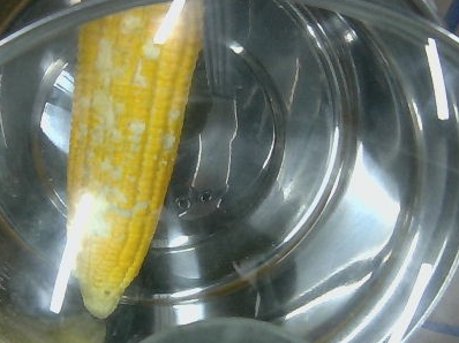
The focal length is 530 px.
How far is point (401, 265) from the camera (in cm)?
24.3
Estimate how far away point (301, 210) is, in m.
0.29
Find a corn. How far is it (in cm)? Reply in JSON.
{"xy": [137, 54], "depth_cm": 20.8}
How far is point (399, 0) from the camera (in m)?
0.18
